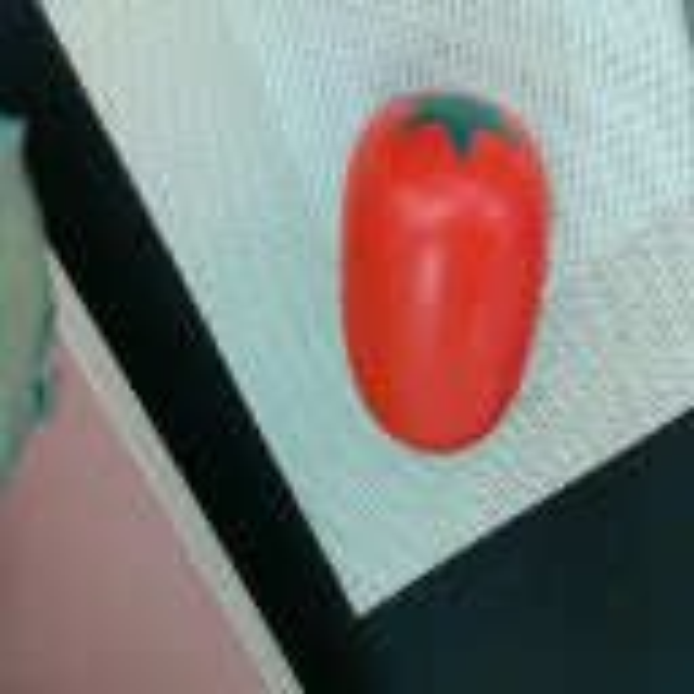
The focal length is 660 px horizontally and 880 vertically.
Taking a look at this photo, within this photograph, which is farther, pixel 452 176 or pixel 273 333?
pixel 273 333

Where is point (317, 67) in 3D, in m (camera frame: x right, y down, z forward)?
(-0.007, -0.055, 0.169)

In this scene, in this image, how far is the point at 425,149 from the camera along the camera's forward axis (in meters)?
0.13

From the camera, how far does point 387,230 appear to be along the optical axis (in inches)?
5.29

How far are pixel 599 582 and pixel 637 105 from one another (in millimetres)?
111

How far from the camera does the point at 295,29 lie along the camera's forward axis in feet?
0.55

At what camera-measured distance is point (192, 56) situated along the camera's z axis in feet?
0.55

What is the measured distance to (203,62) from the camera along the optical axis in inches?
6.57

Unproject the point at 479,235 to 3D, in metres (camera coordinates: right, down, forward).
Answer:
(0.026, -0.017, 0.131)

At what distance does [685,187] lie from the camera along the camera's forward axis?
0.17 m

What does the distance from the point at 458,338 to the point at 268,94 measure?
0.07 metres

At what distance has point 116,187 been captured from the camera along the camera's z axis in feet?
0.57

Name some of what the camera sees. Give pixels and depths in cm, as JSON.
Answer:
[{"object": "tomato", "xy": [447, 268], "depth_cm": 13.2}]

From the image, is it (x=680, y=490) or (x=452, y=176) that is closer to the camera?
(x=452, y=176)

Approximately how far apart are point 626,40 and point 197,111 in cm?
10.6

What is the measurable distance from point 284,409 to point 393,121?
78 millimetres

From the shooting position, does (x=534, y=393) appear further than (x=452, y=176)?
Yes

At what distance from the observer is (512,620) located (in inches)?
8.44
